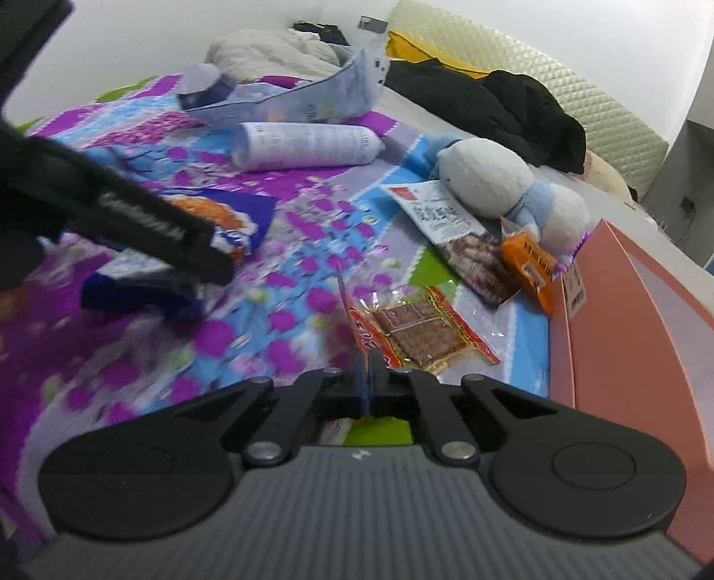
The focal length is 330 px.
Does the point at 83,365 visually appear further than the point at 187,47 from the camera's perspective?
No

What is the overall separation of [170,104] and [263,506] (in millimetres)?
604

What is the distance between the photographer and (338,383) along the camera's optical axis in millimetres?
100

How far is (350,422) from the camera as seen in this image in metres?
0.17

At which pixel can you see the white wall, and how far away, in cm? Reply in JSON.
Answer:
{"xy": [134, 53], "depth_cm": 73.8}

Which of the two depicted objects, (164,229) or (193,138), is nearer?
(164,229)

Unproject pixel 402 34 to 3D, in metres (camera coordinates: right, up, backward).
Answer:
(0.220, 1.311, -1.441)

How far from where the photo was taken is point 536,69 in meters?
1.37

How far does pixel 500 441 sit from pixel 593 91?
6.749 ft

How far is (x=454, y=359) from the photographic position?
234 mm

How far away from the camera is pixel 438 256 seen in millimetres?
338

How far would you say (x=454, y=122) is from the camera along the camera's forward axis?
66.8 centimetres

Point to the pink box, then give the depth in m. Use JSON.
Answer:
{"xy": [634, 321], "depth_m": 0.169}

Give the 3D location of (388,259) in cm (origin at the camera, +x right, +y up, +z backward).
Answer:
(2.5, 1.6, -31.4)

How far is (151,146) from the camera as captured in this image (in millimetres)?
279

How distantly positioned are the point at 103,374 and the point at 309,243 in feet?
0.65

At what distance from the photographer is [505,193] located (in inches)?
15.17

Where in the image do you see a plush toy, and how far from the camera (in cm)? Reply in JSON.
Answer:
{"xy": [500, 187], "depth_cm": 38.4}

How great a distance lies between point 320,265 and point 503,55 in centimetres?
182.1

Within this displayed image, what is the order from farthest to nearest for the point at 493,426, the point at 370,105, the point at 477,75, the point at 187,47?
the point at 477,75, the point at 187,47, the point at 370,105, the point at 493,426
